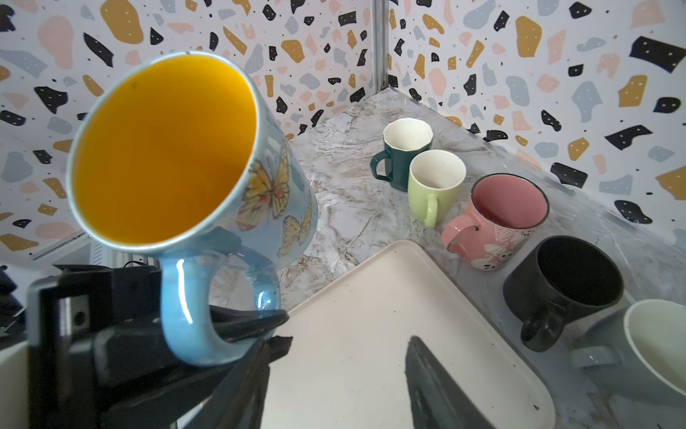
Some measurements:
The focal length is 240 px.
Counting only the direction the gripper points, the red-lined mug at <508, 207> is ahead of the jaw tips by 9.8 inches.
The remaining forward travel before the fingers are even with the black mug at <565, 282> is 7.2 inches.
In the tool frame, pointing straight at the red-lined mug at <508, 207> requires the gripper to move down.
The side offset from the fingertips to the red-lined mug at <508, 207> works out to 9.9 inches right.
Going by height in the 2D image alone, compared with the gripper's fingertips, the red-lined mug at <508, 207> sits higher.
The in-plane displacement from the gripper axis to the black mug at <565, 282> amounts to 12.1 inches right and 5.3 inches down.
